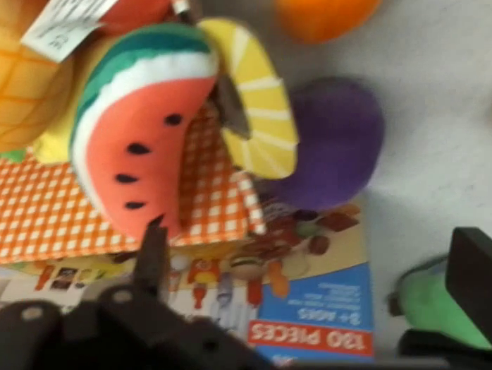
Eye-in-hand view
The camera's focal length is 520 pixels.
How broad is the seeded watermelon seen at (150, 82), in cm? 4.7 centimetres
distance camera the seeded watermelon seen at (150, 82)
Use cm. 19.8 centimetres
